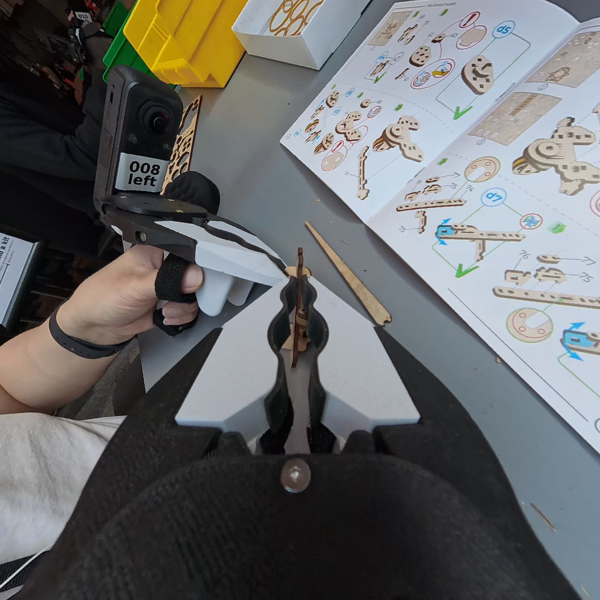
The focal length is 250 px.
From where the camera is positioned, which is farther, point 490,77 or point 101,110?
point 101,110

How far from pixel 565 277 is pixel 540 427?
0.205 feet

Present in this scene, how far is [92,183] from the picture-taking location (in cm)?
85.7

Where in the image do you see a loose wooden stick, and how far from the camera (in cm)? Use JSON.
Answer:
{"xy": [347, 276], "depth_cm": 16.6}

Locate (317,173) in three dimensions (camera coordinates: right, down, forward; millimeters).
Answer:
(14, -98, 196)

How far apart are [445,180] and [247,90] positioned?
1.045ft

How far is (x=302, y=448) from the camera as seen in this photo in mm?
153

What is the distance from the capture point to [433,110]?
0.155 metres

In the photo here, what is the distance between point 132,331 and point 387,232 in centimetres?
23.2

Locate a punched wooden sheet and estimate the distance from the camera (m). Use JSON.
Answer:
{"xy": [183, 143], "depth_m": 0.400}

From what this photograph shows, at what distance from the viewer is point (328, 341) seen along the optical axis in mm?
89

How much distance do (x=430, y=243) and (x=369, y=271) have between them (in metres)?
0.037

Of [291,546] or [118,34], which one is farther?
[118,34]

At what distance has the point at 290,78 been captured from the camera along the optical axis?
278mm

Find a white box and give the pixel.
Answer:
(298, 32)

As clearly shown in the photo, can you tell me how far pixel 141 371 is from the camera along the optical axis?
1.600 ft

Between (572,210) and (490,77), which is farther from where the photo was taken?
(490,77)

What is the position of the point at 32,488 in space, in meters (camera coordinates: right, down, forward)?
(-0.213, 0.150, 0.200)

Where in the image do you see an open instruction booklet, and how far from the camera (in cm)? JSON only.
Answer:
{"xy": [454, 162], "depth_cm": 14.3}

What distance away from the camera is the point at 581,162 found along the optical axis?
111 mm

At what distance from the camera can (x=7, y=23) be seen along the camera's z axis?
2276mm
